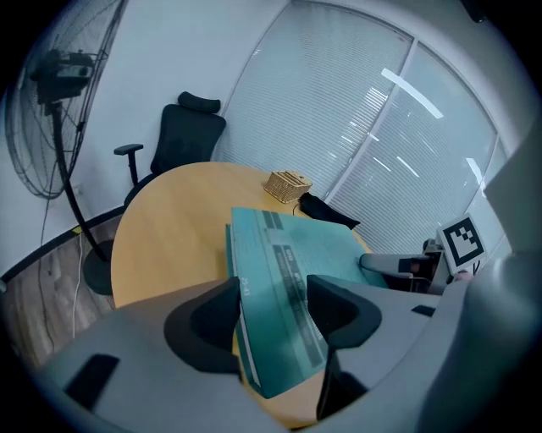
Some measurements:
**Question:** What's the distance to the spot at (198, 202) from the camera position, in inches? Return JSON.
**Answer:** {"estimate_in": 11.9}

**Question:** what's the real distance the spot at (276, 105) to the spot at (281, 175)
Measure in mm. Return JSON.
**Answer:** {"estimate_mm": 611}

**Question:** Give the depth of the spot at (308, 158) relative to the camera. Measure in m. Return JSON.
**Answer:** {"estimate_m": 0.797}

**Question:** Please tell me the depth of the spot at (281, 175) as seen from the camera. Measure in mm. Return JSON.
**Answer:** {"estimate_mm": 553}

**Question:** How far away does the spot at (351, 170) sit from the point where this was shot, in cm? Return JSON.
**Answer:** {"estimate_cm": 71.6}

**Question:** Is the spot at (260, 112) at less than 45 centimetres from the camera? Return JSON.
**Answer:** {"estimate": false}

